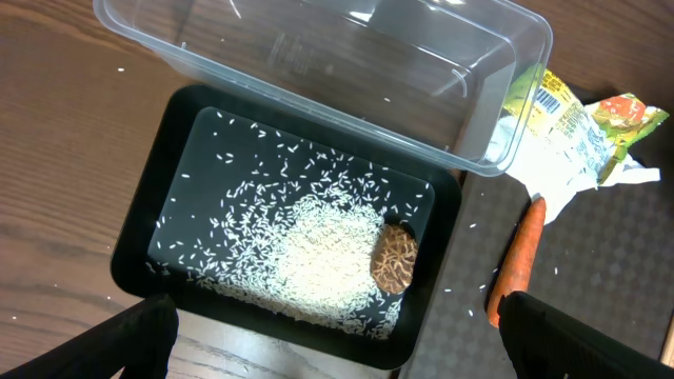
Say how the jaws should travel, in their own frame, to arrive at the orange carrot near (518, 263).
Right: 17.5 centimetres, down: 13.9 centimetres, forward: 19.7 centimetres.
